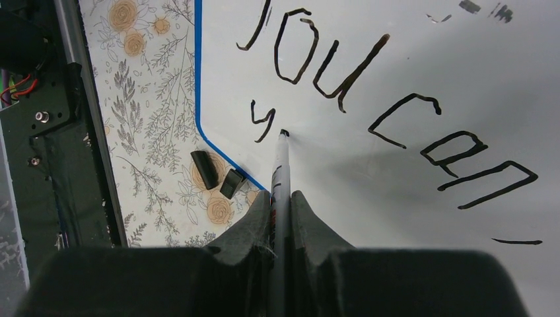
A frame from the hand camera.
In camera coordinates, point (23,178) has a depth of 34 cm.
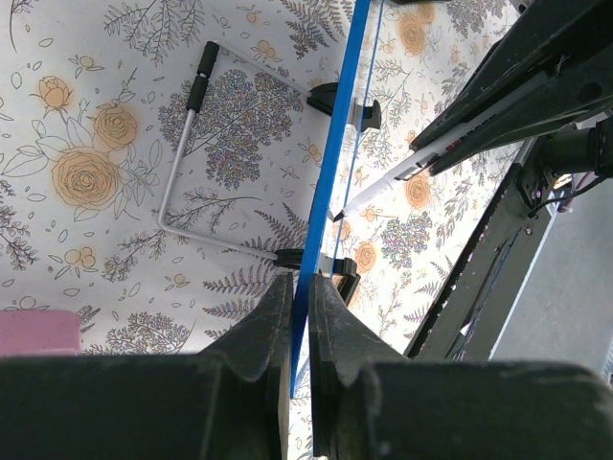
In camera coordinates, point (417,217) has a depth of 46 cm.
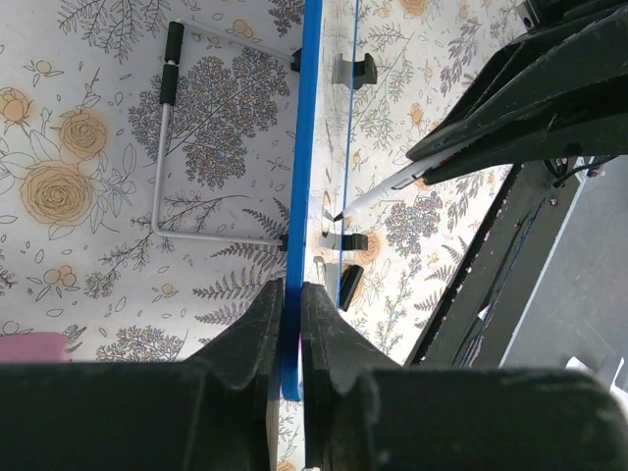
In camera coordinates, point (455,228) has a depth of 46 cm.
